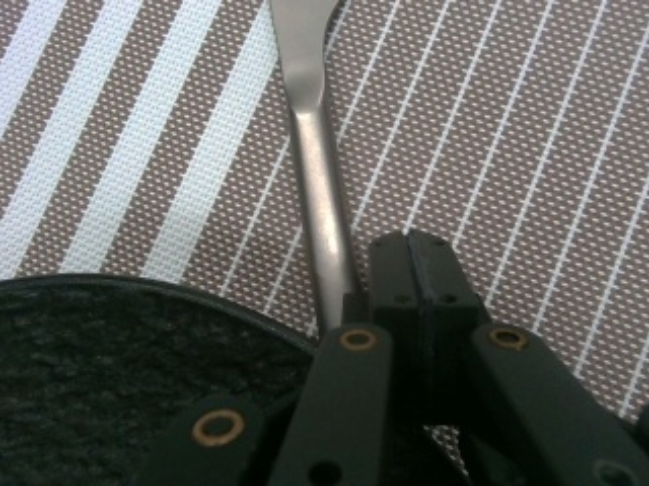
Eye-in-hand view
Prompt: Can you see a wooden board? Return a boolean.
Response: false

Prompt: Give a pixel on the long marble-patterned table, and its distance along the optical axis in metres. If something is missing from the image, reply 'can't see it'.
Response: can't see it

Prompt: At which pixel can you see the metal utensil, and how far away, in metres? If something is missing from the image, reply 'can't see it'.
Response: (315, 169), 0.113 m

